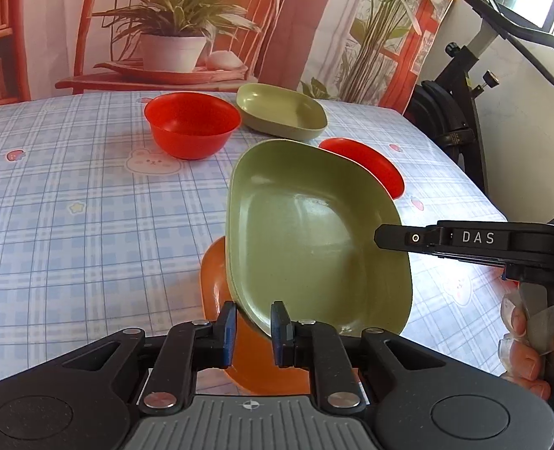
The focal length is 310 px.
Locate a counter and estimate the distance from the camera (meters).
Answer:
(49, 223), 0.244 meters

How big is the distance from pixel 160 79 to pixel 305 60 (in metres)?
0.361

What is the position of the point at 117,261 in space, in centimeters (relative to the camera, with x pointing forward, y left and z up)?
(24.5, 13.8, -3.2)

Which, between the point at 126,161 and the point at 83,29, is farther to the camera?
the point at 83,29

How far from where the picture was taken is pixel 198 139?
318mm

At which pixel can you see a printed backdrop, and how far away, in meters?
[182,27], 0.531 meters

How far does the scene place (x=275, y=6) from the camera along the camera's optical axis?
56.8 cm

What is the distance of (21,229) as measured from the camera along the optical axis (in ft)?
0.745

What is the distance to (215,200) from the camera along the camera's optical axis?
330mm

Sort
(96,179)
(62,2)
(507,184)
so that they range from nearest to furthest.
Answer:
(96,179) < (62,2) < (507,184)

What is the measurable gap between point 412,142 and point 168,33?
563mm

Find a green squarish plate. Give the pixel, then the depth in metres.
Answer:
(308, 244), 0.213 metres

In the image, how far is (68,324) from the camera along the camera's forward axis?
19.2 cm

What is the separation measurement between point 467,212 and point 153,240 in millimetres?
510

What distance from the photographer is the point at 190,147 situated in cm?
33.0

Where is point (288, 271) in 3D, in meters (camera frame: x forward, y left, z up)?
(0.196, -0.007, -0.029)

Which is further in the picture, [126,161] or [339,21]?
[339,21]

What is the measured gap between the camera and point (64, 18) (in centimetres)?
40.1

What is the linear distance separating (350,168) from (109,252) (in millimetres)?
216

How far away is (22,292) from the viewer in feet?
0.627

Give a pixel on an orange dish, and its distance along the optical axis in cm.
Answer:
(216, 277), 23.2 cm
